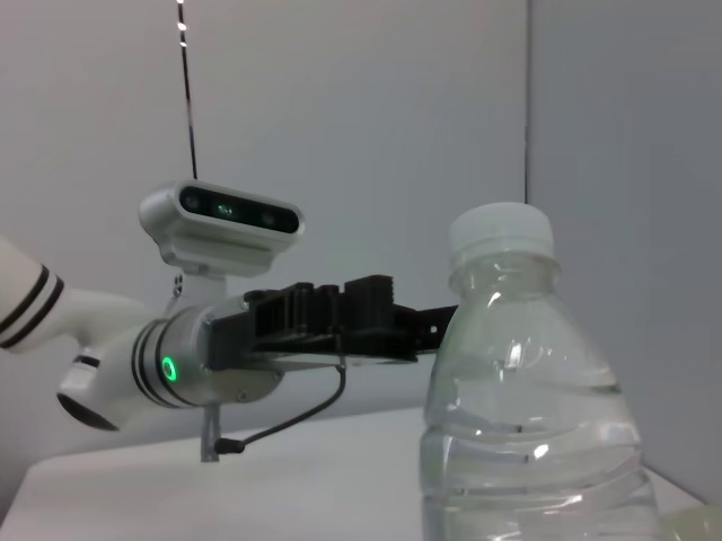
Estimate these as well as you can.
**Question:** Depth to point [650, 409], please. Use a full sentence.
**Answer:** Looking through the camera, point [650, 409] is about 683 mm away.

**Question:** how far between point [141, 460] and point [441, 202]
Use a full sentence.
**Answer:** In the real scene, point [141, 460] and point [441, 202] are separated by 458 mm, point to point.

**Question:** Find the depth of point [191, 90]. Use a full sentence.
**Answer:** Point [191, 90] appears at a camera distance of 758 mm.

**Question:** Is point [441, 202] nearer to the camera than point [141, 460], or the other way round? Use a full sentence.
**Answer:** Of point [141, 460] and point [441, 202], the camera is closer to point [141, 460].

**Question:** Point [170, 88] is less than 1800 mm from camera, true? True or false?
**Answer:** true

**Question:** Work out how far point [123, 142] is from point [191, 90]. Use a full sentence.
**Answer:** The estimated distance from point [191, 90] to point [123, 142] is 93 mm.

